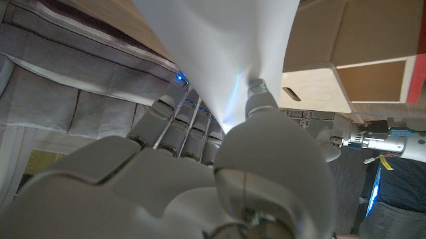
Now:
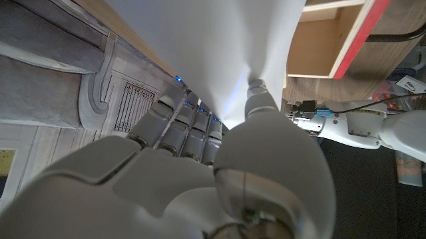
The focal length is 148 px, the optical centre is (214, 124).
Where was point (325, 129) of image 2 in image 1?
[407, 149]
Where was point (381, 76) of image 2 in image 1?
out of view
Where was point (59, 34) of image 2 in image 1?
[165, 85]
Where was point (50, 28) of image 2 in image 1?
[160, 82]
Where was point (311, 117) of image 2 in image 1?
[386, 138]
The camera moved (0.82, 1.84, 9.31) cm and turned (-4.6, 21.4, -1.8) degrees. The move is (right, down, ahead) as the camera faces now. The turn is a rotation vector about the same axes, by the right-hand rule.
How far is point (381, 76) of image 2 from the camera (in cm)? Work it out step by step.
Same point in image 1: out of view, so can't triangulate
Depth by eye: about 30.2 cm
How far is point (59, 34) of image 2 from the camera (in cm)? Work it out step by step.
Same point in image 1: (165, 85)
Lens distortion: small, but non-square pixels can throw off triangulation
Depth by eye: about 42.1 cm
